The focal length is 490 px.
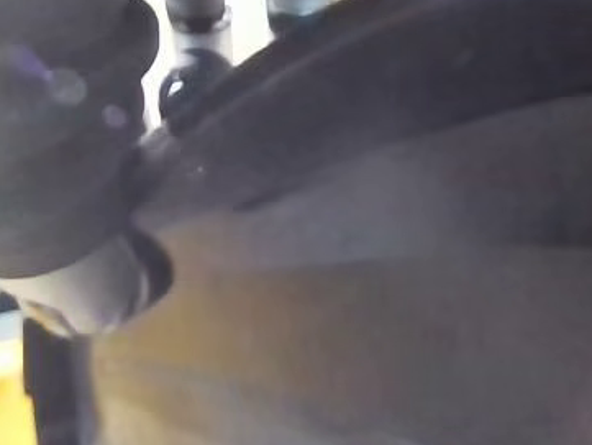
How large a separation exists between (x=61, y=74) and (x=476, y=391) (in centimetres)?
16.0

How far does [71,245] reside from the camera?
0.098 m

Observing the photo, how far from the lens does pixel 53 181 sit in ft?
0.284

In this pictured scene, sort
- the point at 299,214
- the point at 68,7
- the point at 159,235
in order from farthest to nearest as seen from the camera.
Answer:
the point at 299,214 > the point at 159,235 > the point at 68,7

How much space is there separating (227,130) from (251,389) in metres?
0.143

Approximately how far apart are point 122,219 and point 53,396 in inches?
5.44

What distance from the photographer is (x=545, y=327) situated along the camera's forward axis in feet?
0.484

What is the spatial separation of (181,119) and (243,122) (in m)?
0.014

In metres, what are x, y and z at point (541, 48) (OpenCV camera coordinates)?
(0.058, -0.042, 0.126)

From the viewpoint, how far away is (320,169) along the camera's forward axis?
0.156m

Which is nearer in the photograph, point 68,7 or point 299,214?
point 68,7

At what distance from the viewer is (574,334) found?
0.140m

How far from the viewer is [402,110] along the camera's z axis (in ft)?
0.499

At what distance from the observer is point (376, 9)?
10.2cm

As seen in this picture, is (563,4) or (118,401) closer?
(563,4)

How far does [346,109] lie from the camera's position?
143mm

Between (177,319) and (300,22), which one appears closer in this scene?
(300,22)

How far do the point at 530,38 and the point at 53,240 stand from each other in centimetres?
11.8

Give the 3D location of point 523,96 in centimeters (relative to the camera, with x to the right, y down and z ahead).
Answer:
(5.8, -3.3, 13.8)

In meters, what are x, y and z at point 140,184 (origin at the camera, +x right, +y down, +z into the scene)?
(-0.034, -0.008, 0.104)

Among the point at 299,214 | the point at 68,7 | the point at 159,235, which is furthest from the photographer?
the point at 299,214

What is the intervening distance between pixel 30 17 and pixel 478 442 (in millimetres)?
167

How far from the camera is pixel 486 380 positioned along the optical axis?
17.3 cm
